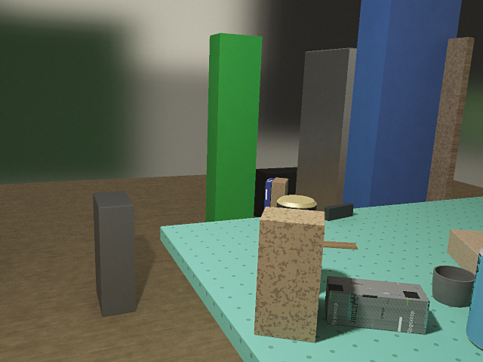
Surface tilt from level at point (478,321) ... 90 degrees
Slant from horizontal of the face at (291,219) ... 2 degrees
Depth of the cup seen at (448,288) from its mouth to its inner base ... 36 mm
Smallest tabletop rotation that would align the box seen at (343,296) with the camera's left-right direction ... 8 degrees
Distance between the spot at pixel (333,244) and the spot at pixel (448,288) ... 237 mm
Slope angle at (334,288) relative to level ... 2 degrees
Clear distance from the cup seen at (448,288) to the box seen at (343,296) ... 57 mm
